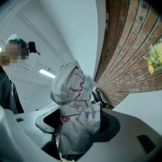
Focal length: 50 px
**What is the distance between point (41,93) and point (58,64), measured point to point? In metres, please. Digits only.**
3.01

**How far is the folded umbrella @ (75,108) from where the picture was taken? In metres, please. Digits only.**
0.08

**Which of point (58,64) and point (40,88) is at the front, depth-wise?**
point (58,64)

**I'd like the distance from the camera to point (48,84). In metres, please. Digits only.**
3.28

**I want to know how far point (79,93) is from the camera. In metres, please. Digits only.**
0.09

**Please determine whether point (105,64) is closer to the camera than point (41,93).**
Yes.

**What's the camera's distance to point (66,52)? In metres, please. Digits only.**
1.97

